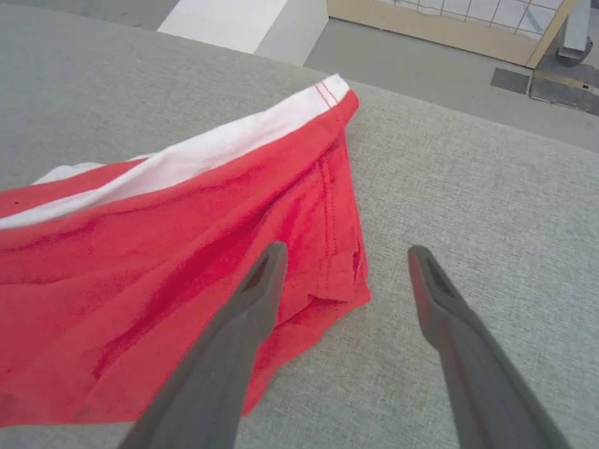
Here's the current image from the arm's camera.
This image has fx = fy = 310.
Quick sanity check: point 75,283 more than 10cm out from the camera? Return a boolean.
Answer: true
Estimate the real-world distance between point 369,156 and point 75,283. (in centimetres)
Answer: Roughly 18.8cm.
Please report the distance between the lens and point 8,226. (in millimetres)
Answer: The depth is 190mm.
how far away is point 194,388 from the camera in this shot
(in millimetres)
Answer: 63mm, roughly.
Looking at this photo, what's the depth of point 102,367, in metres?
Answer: Estimated at 0.163m.
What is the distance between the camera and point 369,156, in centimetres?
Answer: Roughly 20.4cm.
